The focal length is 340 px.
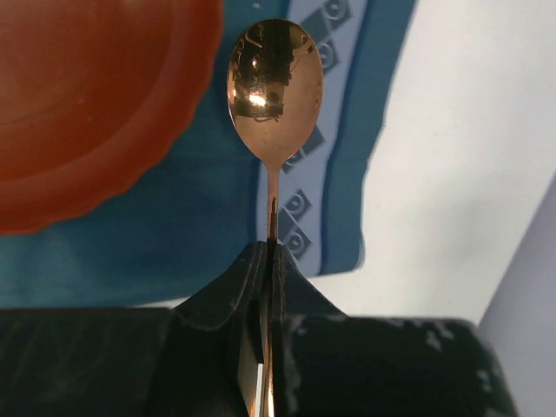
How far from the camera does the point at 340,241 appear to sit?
23.2 cm

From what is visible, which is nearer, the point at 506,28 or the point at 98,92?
the point at 98,92

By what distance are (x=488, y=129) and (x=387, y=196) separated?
0.122 meters

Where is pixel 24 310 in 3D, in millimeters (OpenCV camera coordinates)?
(-26, 10, 35)

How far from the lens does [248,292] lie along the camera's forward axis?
0.089 metres

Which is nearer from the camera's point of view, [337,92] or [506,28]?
[337,92]

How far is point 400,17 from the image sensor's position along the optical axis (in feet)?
0.635

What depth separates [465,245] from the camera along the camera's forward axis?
360 millimetres

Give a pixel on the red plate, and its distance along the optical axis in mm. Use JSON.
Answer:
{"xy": [87, 104], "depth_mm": 130}

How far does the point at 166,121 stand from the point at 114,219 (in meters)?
0.051

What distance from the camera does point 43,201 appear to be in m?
0.130

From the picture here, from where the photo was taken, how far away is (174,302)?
18.8 centimetres

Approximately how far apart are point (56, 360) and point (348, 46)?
193mm

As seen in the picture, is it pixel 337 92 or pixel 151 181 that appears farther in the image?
pixel 337 92

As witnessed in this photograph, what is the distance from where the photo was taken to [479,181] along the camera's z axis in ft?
1.047

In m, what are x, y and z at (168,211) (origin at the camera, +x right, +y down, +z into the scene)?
(-0.054, 0.000, 0.164)

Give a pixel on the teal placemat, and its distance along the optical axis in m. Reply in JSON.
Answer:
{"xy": [204, 221], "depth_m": 0.175}

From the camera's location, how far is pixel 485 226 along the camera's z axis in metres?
0.366

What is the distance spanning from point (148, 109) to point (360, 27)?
12.2 cm

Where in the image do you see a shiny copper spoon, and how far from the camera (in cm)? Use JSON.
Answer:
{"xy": [274, 82], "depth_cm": 13.5}
